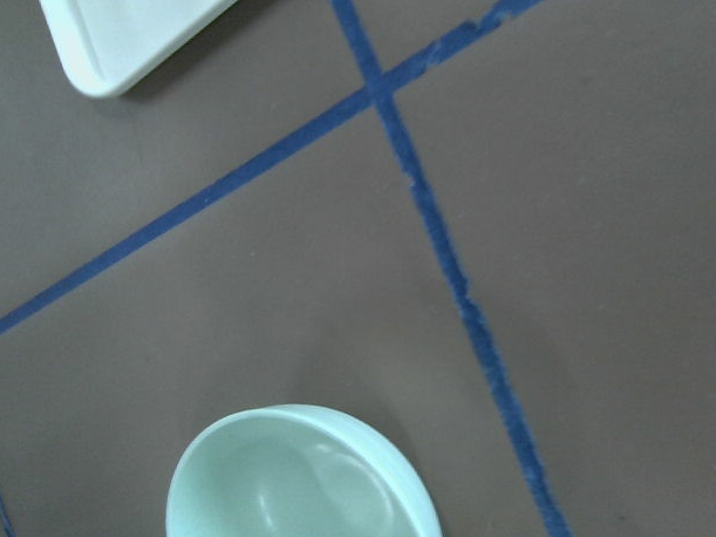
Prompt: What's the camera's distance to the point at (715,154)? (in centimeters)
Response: ~19.8 cm

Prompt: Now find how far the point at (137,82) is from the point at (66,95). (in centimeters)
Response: ~6.2 cm

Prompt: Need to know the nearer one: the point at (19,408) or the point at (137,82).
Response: the point at (137,82)

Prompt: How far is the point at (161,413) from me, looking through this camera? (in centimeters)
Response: ~33.2 cm

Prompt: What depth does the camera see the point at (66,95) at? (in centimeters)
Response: ~34.3 cm

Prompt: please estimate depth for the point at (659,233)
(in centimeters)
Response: ~20.8 cm

